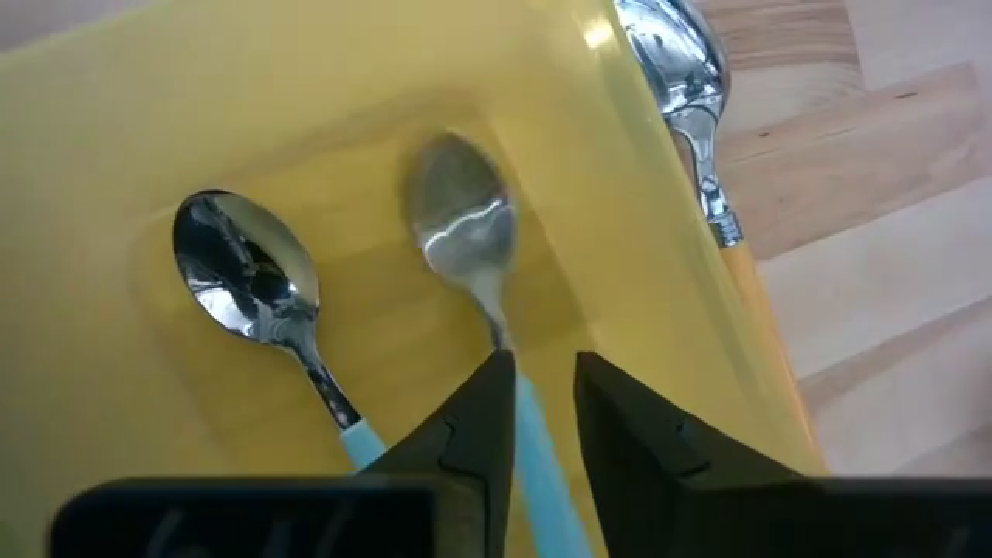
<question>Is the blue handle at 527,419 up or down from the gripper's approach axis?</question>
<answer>Shift down.</answer>
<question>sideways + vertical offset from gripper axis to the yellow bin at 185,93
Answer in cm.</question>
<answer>It's 9.3 cm to the left and 5.8 cm up in the gripper's frame.</answer>
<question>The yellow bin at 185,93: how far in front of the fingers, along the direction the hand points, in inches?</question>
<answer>1.7 in.</answer>
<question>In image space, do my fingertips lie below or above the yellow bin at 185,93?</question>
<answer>The fingertips appear below the yellow bin at 185,93 in the shot.</answer>
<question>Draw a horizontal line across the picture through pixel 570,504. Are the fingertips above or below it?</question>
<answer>In the picture, the fingertips are above pixel 570,504.</answer>
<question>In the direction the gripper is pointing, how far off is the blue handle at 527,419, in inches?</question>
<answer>0.6 in along the approach axis.</answer>
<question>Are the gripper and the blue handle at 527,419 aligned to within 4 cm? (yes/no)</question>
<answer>yes</answer>
